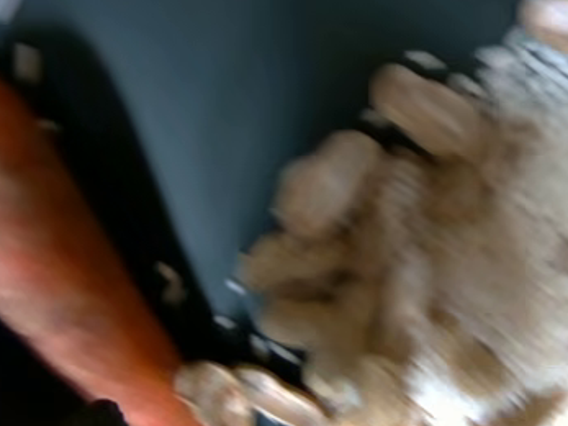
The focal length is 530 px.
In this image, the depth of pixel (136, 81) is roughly 117 millimeters.
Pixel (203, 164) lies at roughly 119 millimeters from the camera.
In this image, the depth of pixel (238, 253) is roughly 123 millimeters.
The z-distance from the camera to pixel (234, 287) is 126 millimeters.
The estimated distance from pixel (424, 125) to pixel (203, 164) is 48 millimeters.
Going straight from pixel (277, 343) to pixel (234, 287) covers 17 millimeters.
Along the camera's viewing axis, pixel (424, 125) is 105 millimeters out.
